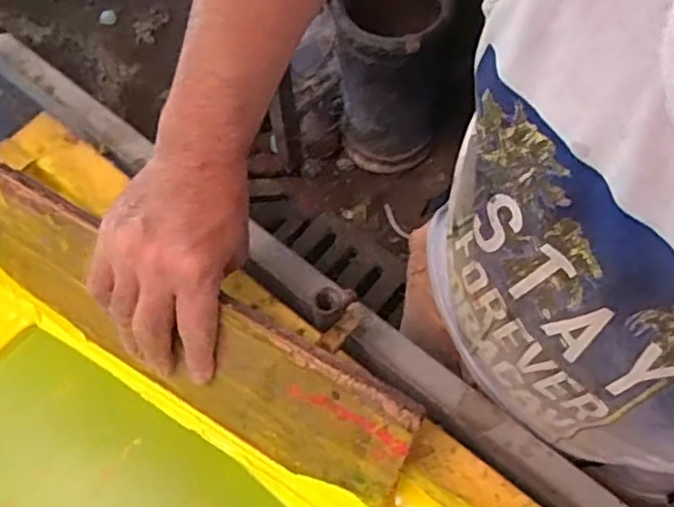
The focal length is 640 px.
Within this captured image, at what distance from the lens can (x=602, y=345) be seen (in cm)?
36.1

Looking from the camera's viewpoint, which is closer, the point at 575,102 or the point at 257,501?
the point at 575,102

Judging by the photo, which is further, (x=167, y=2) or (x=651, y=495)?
(x=167, y=2)

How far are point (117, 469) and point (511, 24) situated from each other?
40.7 cm

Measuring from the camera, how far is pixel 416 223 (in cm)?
164.9

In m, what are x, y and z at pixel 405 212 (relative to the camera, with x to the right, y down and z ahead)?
(0.175, -0.106, 1.647)

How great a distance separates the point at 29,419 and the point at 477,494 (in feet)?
1.122

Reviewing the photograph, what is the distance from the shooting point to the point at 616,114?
277 mm

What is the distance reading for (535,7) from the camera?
282 mm

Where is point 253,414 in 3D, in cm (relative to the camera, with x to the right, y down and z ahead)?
(-5.9, 11.3, 45.4)

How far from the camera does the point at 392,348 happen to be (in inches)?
21.22

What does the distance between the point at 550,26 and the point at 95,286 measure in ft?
1.076

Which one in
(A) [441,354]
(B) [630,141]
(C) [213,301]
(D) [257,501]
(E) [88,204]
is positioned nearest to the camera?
(B) [630,141]

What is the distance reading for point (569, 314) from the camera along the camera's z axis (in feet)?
1.203

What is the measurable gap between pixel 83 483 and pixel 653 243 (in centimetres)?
41.9

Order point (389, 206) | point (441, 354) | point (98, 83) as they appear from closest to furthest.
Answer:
1. point (441, 354)
2. point (389, 206)
3. point (98, 83)

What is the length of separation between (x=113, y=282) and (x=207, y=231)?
0.072 metres

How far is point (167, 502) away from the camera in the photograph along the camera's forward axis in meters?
0.474

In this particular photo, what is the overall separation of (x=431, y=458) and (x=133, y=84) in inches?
66.68

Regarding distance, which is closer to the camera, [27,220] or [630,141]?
[630,141]

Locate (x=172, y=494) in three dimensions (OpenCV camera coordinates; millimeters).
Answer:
(-121, 177, 477)

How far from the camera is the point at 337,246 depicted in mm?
1567

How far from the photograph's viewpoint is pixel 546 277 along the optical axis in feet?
1.206
